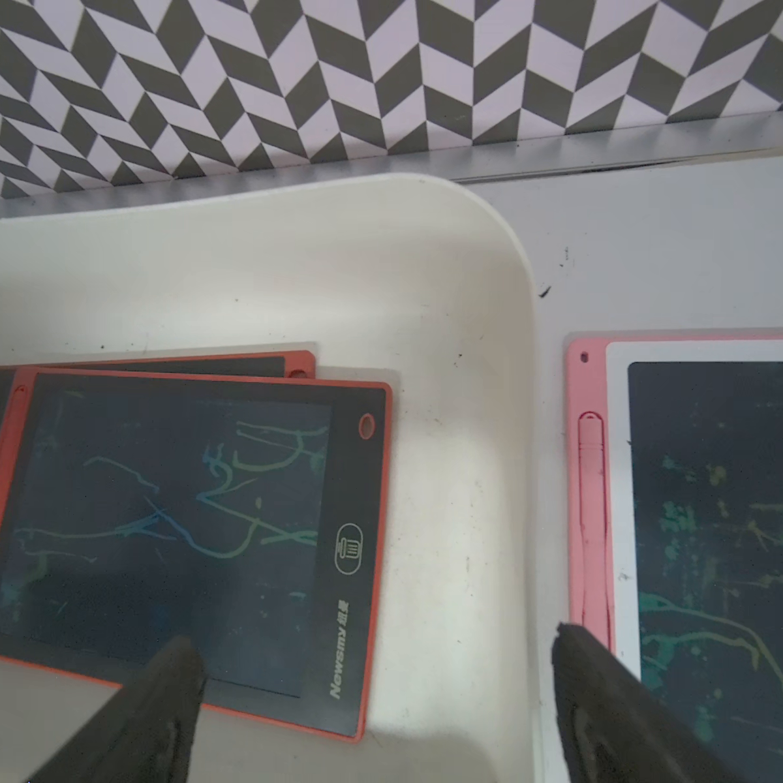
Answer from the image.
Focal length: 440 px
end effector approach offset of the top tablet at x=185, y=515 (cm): 10.7
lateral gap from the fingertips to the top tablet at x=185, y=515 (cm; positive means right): -7.6
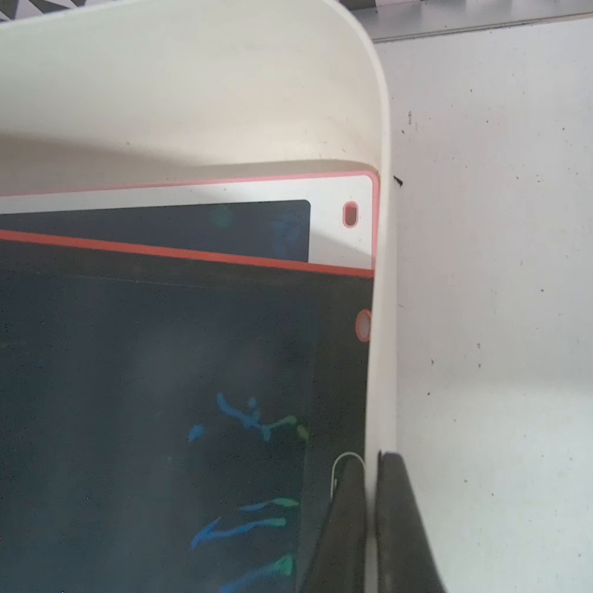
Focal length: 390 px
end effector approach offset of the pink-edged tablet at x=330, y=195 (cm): 9.6
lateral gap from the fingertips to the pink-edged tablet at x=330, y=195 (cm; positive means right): -0.5
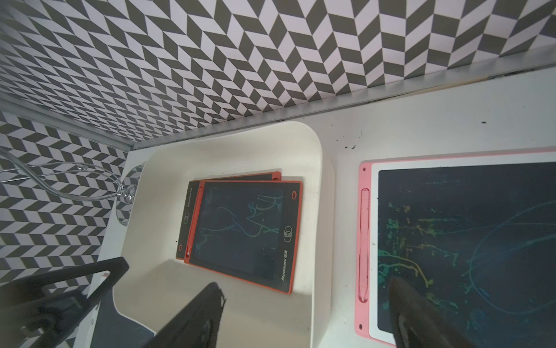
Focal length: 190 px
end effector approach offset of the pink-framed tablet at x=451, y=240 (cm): 9.3
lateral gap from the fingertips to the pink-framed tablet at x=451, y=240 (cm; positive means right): 16.8
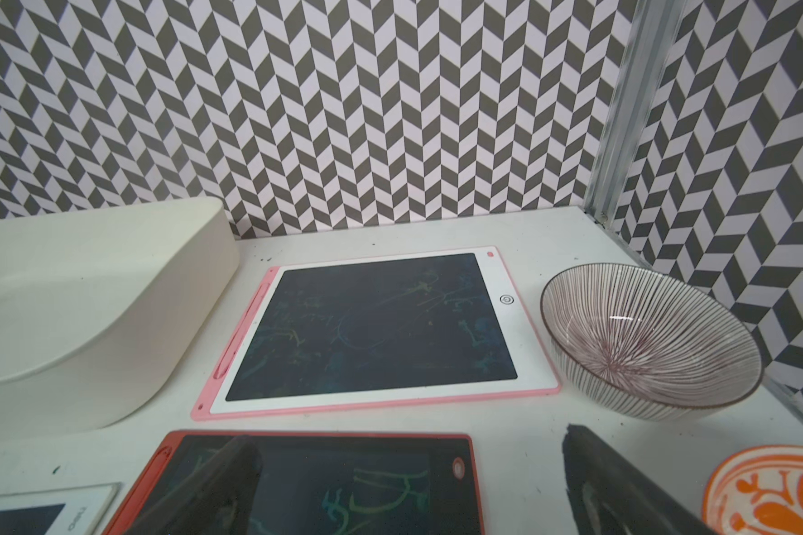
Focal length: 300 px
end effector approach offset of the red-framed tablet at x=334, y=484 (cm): 5.2
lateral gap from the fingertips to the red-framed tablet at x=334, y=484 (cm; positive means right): -3.1
